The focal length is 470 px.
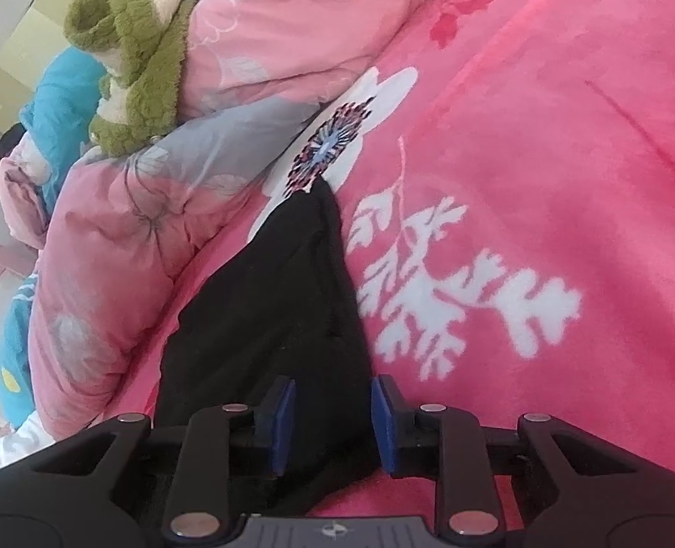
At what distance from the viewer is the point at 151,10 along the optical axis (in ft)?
1.46

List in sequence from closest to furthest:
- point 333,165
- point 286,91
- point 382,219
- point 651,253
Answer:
point 651,253 < point 382,219 < point 333,165 < point 286,91

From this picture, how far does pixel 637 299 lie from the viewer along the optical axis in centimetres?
11.5

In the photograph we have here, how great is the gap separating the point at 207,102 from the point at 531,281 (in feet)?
1.54

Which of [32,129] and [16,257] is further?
[16,257]

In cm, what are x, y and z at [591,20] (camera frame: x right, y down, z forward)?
(14.2, -14.2, 21.3)

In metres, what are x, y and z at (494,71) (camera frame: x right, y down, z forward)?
(0.098, -0.125, 0.267)

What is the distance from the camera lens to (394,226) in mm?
250

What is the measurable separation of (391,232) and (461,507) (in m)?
0.20

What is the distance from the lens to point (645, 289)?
11.4 cm

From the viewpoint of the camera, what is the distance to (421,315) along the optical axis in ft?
0.62

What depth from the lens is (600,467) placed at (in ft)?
0.23

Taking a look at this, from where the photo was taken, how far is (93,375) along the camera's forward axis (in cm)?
57.7

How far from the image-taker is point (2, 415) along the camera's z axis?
110.7cm

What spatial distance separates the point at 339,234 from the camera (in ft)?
0.98

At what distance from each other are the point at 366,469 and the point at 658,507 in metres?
0.11

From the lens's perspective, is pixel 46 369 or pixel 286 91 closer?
pixel 286 91

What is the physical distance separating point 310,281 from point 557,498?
0.22m

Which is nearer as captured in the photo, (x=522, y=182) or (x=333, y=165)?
(x=522, y=182)

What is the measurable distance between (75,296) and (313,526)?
583mm

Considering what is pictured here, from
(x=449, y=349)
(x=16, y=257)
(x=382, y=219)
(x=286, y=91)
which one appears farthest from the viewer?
(x=16, y=257)

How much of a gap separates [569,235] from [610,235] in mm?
16

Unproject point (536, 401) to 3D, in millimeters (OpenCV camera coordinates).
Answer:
(57, 37, 126)
